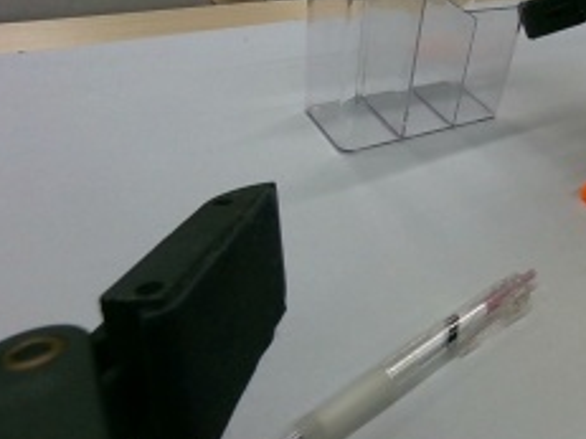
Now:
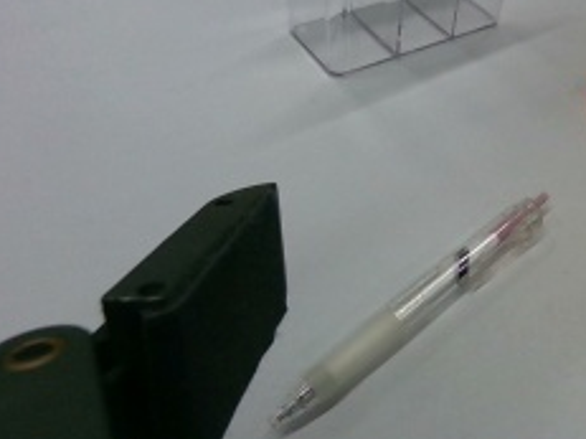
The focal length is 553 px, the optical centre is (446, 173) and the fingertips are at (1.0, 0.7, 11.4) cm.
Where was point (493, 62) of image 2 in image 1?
[489, 150]
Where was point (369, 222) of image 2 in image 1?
[366, 285]
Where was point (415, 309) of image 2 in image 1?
[406, 368]
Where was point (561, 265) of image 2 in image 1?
[546, 338]
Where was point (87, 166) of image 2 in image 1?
[106, 216]
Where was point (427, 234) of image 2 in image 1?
[420, 301]
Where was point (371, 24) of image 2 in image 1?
[380, 109]
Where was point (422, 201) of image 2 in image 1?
[417, 270]
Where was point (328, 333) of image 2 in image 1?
[320, 386]
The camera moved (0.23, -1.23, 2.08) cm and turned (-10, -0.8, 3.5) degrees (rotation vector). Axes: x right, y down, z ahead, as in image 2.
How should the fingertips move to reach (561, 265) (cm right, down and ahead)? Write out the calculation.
In image 1: (546, 338)
Lens distortion: small
Corrected for the turn = (546, 338) rotated by (10, 0.8, -3.5) degrees = (557, 231)
Parallax in y = 231 − 265 = -34 px
Pixels from centre = 231 − 173 = 58 px
Depth = (focal length × move down − pixels from centre × move ahead) / parallax = (553 × (-1.23) − 58 × 2.08) / (-34) = (-680.19 − 120.64) / (-34) = -800.83 / (-34) = 23.6 cm
Right of the camera = (x − centre x) × depth / focal length = (561 − 446) × 23.6 / 553 = 4.9 cm
Down from the camera = (y − centre y) × depth / focal length = (265 − 173) × 23.6 / 553 = 3.9 cm
From the fingertips = (right, down, depth) − fingertips = (4.9, 3.9, 23.6) − (1.0, 0.7, 11.4) = (3.9, 3.2, 12.2) cm
Is that point where the fingertips would close? no
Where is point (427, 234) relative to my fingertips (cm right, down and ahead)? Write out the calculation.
In image 1: (420, 301)
Lens distortion: small
Corrected for the turn = (420, 301) rotated by (10, 0.8, -3.5) degrees = (433, 203)
Parallax in y = 203 − 234 = -31 px
Pixels from centre = 203 − 173 = 30 px
Depth = (focal length × move down − pixels from centre × move ahead) / parallax = (553 × (-1.23) − 30 × 2.08) / (-31) = (-680.19 − 62.4) / (-31) = -742.59 / (-31) = 24.0 cm
Right of the camera = (x − centre x) × depth / focal length = (427 − 446) × 24.0 / 553 = -0.8 cm
Down from the camera = (y − centre y) × depth / focal length = (234 − 173) × 24.0 / 553 = 2.6 cm
From the fingertips = (right, down, depth) − fingertips = (-0.8, 2.6, 24.0) − (1.0, 0.7, 11.4) = (-1.8, 1.9, 12.6) cm
Is that point where the fingertips would close? no
